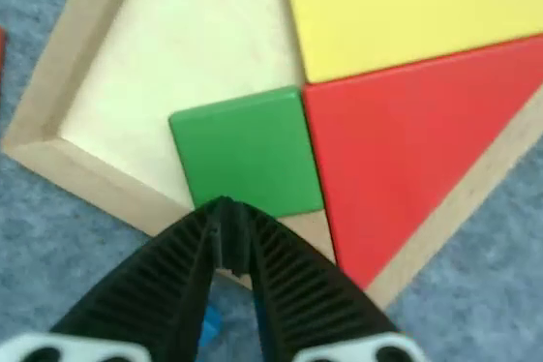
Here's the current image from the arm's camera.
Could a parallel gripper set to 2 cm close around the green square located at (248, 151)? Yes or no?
no
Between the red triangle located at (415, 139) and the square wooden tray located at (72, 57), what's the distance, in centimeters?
9.2 cm
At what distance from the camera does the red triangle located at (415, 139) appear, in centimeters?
11.2 cm
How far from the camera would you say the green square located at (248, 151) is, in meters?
0.116 m
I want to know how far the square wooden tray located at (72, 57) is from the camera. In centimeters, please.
11.5 cm
